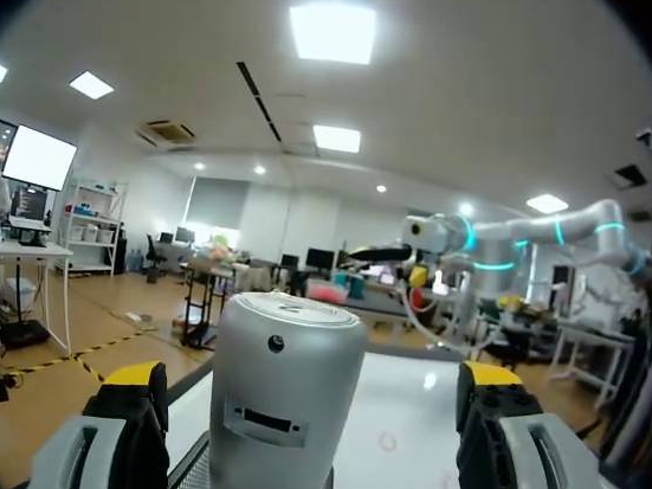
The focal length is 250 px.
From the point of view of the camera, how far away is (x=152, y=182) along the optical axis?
437.7 centimetres

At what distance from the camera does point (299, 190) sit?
17.263ft

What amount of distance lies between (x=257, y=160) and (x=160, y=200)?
8.623 feet

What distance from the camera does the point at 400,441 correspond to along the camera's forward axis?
0.246 m

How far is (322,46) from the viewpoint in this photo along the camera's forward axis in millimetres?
1515

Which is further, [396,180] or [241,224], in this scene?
[241,224]

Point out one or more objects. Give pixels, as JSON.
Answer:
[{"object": "probe", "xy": [282, 416]}]

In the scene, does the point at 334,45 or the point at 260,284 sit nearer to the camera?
the point at 334,45

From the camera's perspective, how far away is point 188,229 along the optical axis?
5204mm

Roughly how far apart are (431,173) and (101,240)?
18.530 feet

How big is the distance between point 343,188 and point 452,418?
489.5 cm

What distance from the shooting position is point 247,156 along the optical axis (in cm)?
401.2

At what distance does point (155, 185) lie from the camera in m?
4.489

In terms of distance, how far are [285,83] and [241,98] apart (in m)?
0.636

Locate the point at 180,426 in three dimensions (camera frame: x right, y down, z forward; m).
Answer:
(-0.161, 0.201, 0.188)

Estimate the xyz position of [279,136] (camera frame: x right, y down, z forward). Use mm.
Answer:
(-655, -1576, 3375)

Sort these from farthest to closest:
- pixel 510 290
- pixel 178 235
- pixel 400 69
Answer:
pixel 178 235
pixel 400 69
pixel 510 290

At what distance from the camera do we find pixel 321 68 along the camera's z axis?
1.879 metres
